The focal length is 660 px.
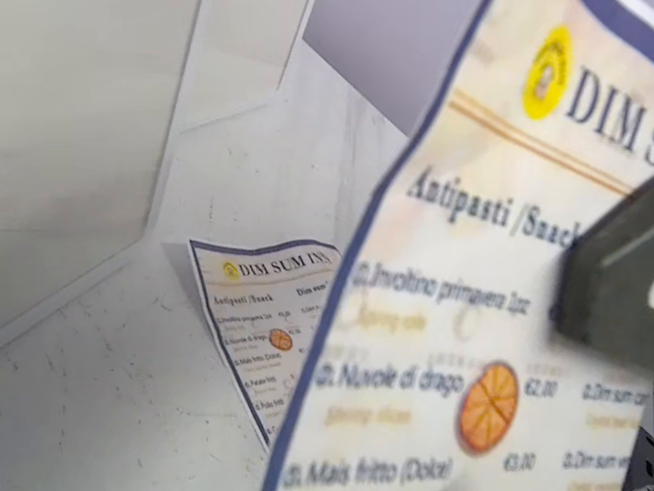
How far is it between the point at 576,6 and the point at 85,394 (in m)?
0.263

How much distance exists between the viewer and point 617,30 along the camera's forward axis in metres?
0.103

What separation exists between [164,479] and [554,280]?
0.229 m

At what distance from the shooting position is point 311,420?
0.275 ft

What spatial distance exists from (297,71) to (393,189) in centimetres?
60.2

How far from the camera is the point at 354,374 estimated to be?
87mm

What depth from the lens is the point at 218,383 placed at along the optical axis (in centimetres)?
34.5

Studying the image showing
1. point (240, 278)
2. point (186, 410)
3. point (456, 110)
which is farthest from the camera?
point (240, 278)

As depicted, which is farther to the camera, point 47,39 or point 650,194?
point 47,39

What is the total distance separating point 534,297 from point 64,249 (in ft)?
0.787

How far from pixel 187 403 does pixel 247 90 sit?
278mm

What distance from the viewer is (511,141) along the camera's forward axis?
0.311ft

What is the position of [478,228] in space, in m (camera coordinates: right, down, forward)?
(0.021, -0.003, 0.095)

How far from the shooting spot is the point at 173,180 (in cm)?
43.0

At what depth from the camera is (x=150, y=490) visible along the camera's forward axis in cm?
28.7

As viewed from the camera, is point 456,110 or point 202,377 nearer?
point 456,110

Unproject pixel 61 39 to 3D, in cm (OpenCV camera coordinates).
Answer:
(-9.5, -6.9, 22.4)

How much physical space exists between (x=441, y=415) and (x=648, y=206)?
0.052 metres

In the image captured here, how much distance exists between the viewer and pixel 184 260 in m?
0.386

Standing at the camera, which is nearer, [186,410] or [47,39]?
[47,39]

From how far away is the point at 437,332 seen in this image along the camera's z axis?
9.5 centimetres

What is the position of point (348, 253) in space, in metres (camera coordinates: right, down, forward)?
(0.002, 0.001, 0.083)

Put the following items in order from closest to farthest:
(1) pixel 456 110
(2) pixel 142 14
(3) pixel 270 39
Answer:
(1) pixel 456 110 < (2) pixel 142 14 < (3) pixel 270 39
